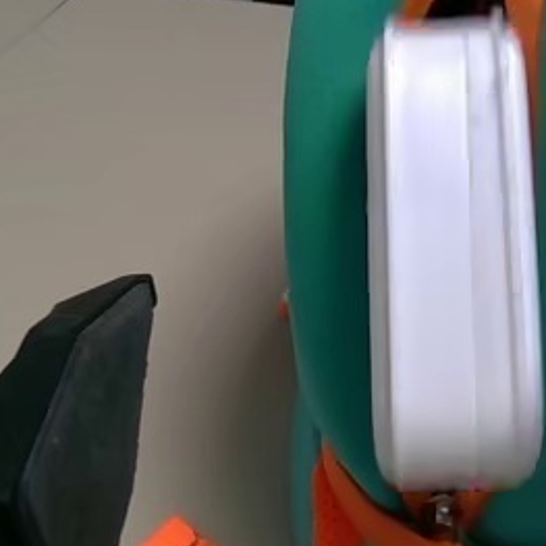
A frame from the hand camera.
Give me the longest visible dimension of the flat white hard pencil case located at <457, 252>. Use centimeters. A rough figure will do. around 9 cm
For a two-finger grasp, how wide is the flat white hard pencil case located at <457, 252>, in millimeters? around 30 mm
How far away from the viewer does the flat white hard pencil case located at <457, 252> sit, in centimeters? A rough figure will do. around 15 cm
